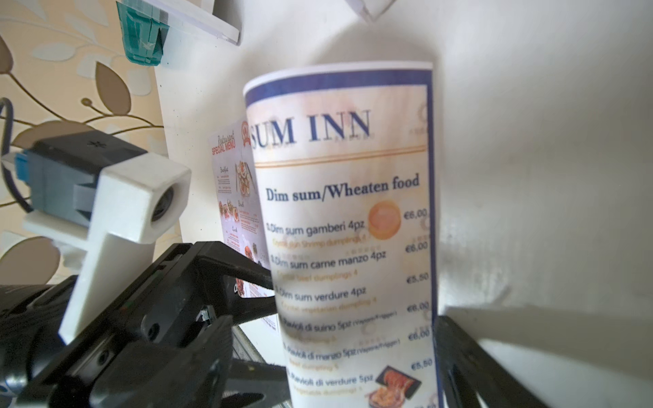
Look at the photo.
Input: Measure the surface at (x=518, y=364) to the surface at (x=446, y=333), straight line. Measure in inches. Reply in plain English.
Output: Straight line: 0.9 inches.
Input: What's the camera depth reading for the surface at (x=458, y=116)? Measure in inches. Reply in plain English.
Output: Around 3.2 inches.
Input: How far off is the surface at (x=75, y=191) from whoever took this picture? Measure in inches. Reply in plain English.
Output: Its depth is about 4.0 inches.
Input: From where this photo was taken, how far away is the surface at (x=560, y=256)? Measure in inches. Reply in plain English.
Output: That's 2.7 inches.
